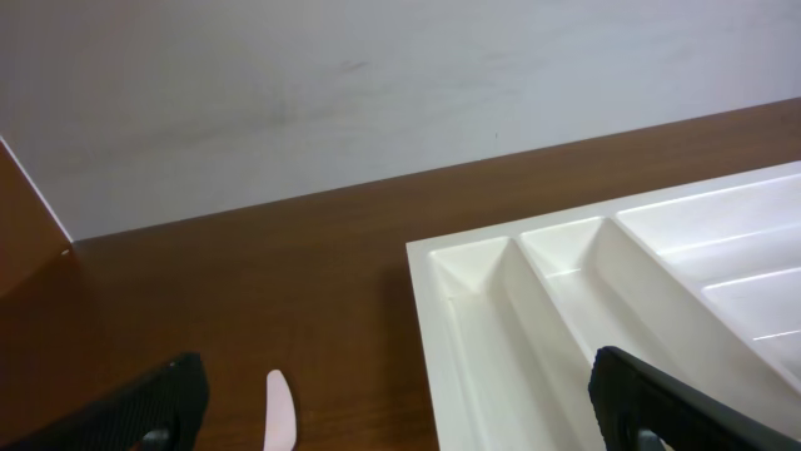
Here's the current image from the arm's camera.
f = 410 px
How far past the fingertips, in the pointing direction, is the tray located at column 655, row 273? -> 17.0 cm.
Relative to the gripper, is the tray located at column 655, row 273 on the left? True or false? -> False.
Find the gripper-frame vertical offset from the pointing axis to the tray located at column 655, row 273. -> 8.2 cm down.
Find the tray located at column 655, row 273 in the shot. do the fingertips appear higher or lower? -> Lower.
